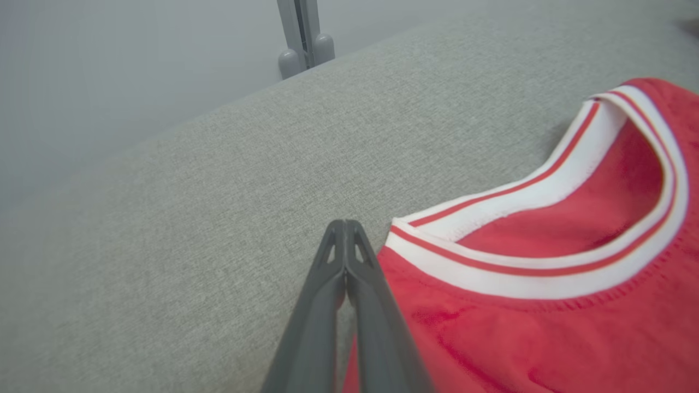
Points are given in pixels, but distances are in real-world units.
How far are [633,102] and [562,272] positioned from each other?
10.0 centimetres

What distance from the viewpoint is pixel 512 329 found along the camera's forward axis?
0.100 metres

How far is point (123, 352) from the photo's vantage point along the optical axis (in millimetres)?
113

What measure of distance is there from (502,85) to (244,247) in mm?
205

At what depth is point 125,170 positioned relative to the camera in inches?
7.00

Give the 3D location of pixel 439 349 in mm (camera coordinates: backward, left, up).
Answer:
(-100, -34, -53)

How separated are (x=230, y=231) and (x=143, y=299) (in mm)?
50

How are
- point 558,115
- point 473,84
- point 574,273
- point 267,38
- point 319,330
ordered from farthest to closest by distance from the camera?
1. point 267,38
2. point 473,84
3. point 558,115
4. point 574,273
5. point 319,330

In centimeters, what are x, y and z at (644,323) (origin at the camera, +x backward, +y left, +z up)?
(-9.3, -11.0, -4.2)

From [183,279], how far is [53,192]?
0.462 feet

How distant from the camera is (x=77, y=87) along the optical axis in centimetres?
33.2

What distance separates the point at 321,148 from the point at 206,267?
9.3cm

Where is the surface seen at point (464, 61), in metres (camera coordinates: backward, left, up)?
(-0.212, -0.093, 0.118)

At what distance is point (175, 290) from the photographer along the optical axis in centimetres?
12.6

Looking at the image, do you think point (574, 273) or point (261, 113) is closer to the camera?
point (574, 273)

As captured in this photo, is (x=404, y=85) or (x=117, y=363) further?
(x=404, y=85)

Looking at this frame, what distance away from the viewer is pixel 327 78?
0.217m

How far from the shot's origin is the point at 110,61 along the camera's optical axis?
0.334m

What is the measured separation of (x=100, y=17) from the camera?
299mm

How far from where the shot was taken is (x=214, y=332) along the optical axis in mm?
115

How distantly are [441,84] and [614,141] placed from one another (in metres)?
0.110

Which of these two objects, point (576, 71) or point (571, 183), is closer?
point (571, 183)

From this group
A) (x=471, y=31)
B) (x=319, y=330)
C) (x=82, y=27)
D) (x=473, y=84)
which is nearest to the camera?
(x=319, y=330)
